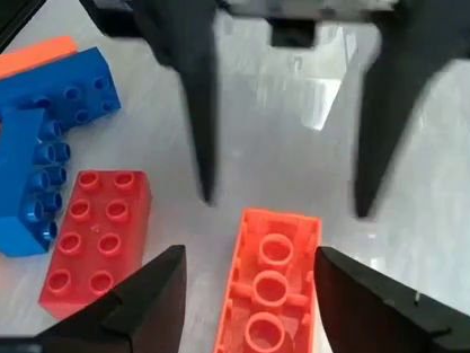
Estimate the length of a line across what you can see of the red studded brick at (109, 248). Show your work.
Real size ≈ 3.6 cm
Edges: (59, 233), (142, 258)
Size in pixels = √((142 - 59)² + (258 - 233)²) = 87 px
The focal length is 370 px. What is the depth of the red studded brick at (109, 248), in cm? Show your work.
Depth = focal length × real size / size in pixels = 370 × 3.6 / 87 = 15.3 cm
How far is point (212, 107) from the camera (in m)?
0.130
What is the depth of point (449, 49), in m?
0.116
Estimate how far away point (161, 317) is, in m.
0.076
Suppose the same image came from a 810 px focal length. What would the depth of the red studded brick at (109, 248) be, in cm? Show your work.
Depth = focal length × real size / size in pixels = 810 × 3.6 / 87 = 33.5 cm
